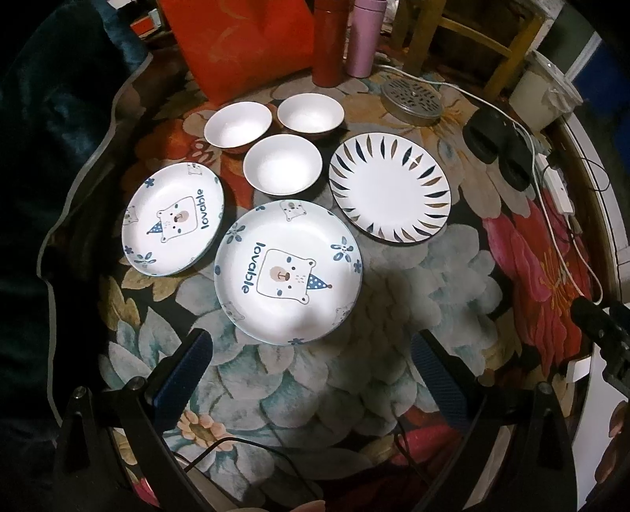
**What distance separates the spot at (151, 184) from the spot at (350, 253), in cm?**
33.9 centimetres

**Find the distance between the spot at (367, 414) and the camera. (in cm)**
28.3 centimetres

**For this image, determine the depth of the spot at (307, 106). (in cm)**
36.9 centimetres

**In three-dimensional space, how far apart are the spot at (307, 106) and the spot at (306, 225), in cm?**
22.8 centimetres

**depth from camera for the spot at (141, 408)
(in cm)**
5.3 centimetres

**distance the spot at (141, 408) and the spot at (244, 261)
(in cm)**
27.4 centimetres

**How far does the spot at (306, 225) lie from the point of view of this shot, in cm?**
33.3 centimetres

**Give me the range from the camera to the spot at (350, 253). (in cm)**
31.2 centimetres

